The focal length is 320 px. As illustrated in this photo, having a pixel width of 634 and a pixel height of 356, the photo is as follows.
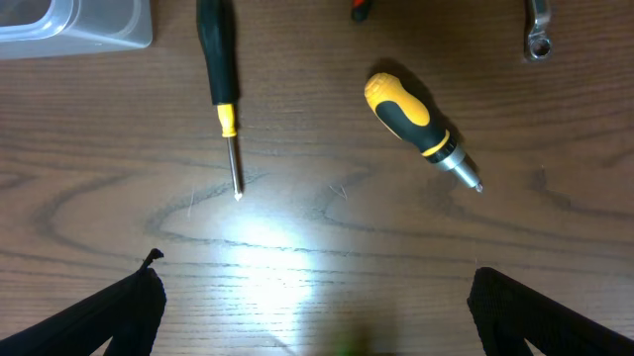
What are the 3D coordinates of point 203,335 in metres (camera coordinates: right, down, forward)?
(-0.100, 0.144, 0.290)

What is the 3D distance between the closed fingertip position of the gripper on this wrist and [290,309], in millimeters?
203

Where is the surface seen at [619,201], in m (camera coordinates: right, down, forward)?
(0.237, 0.019, 0.247)

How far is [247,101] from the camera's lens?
245 millimetres

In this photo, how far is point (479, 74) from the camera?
0.233m

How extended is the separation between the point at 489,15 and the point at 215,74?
198mm

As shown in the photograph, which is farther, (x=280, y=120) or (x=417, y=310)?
(x=417, y=310)

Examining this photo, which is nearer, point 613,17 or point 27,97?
point 613,17

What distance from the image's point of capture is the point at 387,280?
0.886 ft

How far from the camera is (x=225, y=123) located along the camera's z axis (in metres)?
0.235

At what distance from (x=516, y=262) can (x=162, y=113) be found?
0.308m

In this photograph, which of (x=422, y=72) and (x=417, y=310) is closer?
(x=422, y=72)

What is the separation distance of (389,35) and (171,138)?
0.601ft

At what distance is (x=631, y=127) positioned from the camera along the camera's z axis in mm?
236

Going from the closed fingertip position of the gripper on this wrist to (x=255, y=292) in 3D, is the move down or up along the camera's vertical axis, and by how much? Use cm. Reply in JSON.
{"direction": "down", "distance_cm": 6.5}

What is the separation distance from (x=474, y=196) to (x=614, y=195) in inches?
4.22

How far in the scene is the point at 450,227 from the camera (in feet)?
0.846

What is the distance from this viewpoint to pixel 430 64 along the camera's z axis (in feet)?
0.766

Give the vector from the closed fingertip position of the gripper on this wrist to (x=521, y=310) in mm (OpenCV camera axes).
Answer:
(48, -4, -22)

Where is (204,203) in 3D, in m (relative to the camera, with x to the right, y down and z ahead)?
(-0.090, 0.022, 0.263)

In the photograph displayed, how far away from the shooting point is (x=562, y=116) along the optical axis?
0.776 ft

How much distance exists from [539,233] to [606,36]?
0.150 metres

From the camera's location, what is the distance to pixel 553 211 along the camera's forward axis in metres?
0.251

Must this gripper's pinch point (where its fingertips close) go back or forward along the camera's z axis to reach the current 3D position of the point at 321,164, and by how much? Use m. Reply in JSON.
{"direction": "forward", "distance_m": 0.157}

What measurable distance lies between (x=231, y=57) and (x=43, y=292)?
0.271 m
